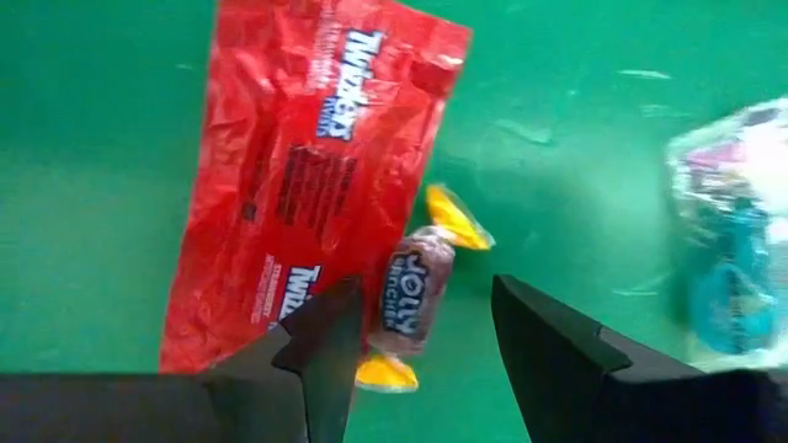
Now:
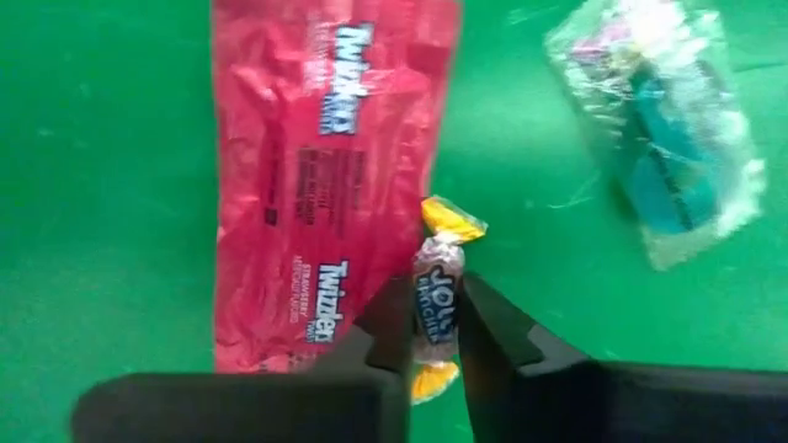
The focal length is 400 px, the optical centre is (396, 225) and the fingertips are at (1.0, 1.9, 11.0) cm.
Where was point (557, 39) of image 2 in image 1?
[678, 145]
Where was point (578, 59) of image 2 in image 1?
[688, 167]
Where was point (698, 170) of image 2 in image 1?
[766, 304]
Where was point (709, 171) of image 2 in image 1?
[776, 308]
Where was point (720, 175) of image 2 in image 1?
[782, 313]
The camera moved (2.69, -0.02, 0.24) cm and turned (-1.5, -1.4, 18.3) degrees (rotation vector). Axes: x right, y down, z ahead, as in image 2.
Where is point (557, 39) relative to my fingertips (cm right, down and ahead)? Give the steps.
Same point in image 1: (678, 145)
Lens distortion: small
With the camera's turn undone = (678, 145) rotated by (1.5, 1.4, -18.3) degrees = (653, 44)
Shift in x = 653 - 557 = 96 px
Pixels from centre = 653 - 396 = 257 px
Depth = (focal length * move right - pixels from centre * move ahead) / shift = (400 * 2.69 - 257 * 0.24) / 96 = (1076 - 61.68) / 96 = 1014.32 / 96 = 10.6 cm
Right of the camera = (x - centre x) * depth / focal length = (557 - 396) * 10.6 / 400 = 4.3 cm
Down from the camera = (y - centre y) * depth / focal length = (39 - 225) * 10.6 / 400 = -4.9 cm
From the fingertips = (right, down, depth) - fingertips = (4.3, -4.9, 10.6) - (1.0, 1.9, 11.0) = (3.3, -6.8, -0.4) cm
Between the fingers? no
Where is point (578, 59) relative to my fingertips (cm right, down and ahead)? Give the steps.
Same point in image 1: (688, 167)
Lens distortion: small
With the camera's turn undone = (688, 167) rotated by (1.5, 1.4, -18.3) degrees = (670, 63)
Shift in x = 670 - 578 = 92 px
Pixels from centre = 670 - 396 = 274 px
Depth = (focal length * move right - pixels from centre * move ahead) / shift = (400 * 2.69 - 274 * 0.24) / 92 = (1076 - 65.76) / 92 = 1010.24 / 92 = 11.0 cm
Right of the camera = (x - centre x) * depth / focal length = (578 - 396) * 11.0 / 400 = 5.0 cm
Down from the camera = (y - centre y) * depth / focal length = (59 - 225) * 11.0 / 400 = -4.6 cm
From the fingertips = (right, down, depth) - fingertips = (5.0, -4.6, 11.0) - (1.0, 1.9, 11.0) = (4.0, -6.5, 0.0) cm
Between the fingers? no
